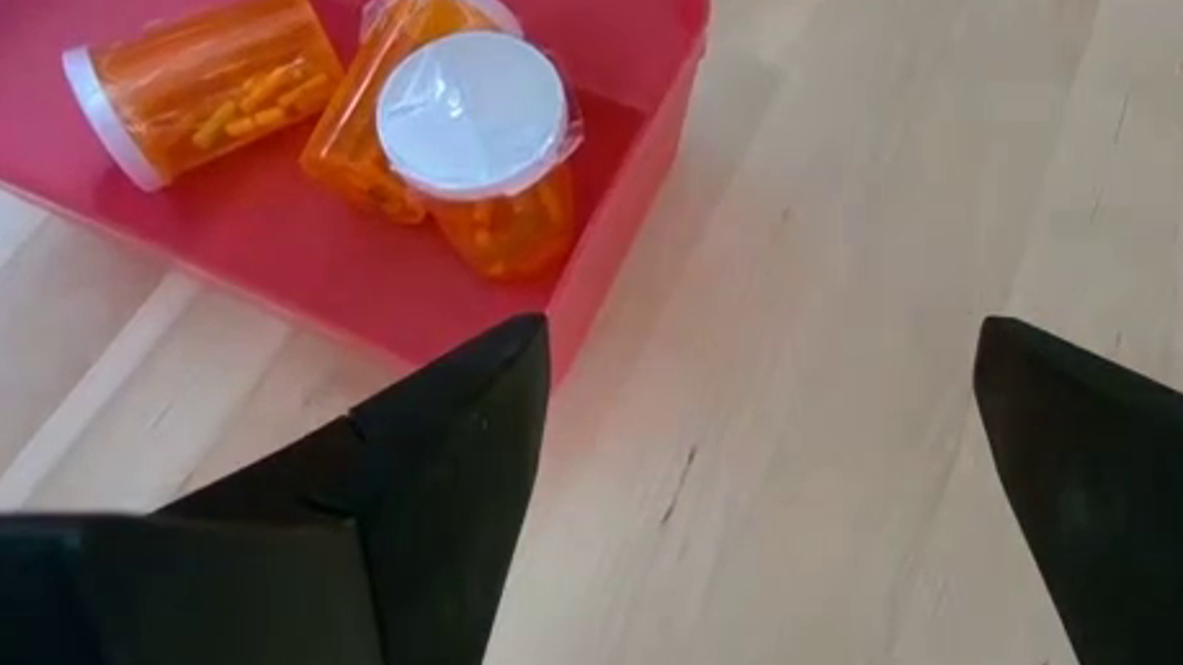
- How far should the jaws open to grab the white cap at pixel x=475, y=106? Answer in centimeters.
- 4.5 cm
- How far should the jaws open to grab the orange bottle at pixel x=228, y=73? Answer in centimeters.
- 3.9 cm
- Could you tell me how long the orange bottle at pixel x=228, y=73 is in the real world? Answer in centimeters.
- 6.7 cm
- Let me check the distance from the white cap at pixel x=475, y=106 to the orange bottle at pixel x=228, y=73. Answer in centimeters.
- 9.6 cm
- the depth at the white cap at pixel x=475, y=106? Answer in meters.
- 0.201 m
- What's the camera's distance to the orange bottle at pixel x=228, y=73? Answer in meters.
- 0.244 m
